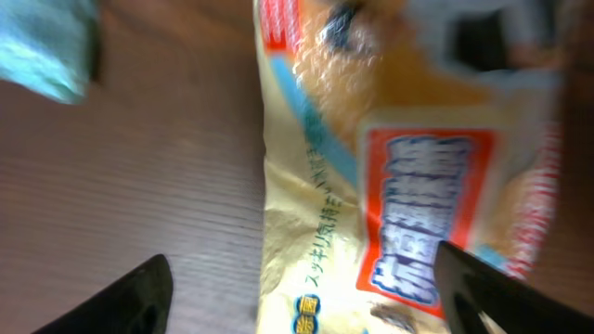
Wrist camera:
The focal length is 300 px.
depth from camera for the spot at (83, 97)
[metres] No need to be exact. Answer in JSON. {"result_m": 0.16}
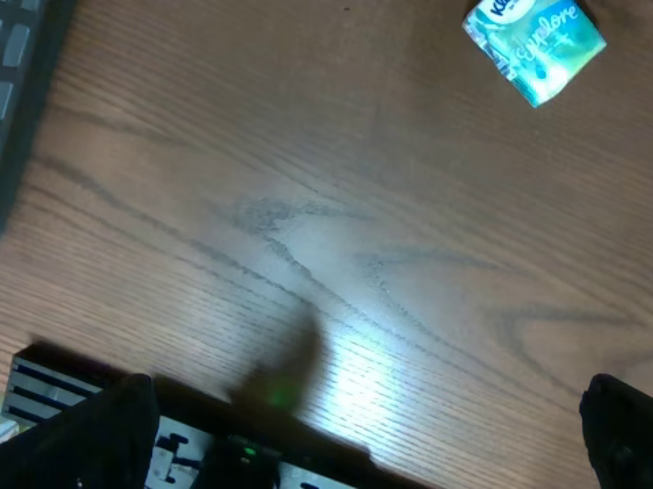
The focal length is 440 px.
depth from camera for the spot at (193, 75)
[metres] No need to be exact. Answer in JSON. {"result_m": 0.33}
